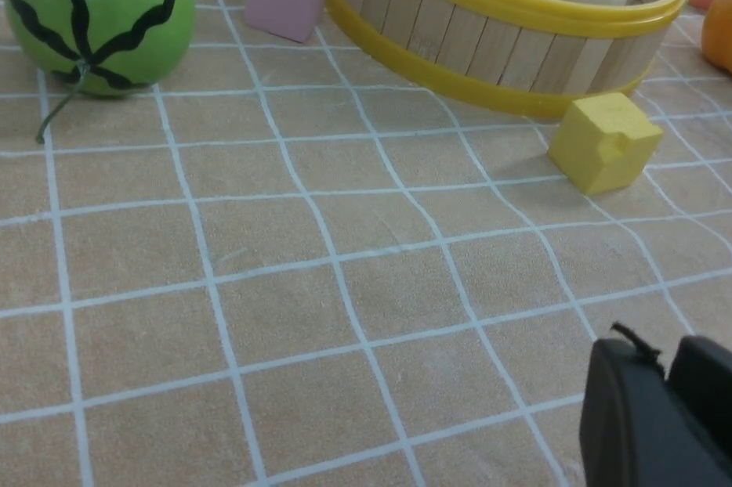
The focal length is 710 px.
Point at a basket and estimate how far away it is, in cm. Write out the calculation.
Location: (517, 51)
Edge pixels: (334, 20), (672, 20)
Size in the image = 672 - 334 = 338 px
True size ≈ 18.3 cm
Distance = focal length * true size / size in the image = 710 * 18.3 / 338 = 38.4 cm
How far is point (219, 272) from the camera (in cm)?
25.7
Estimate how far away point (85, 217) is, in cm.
26.0
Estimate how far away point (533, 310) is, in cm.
28.1
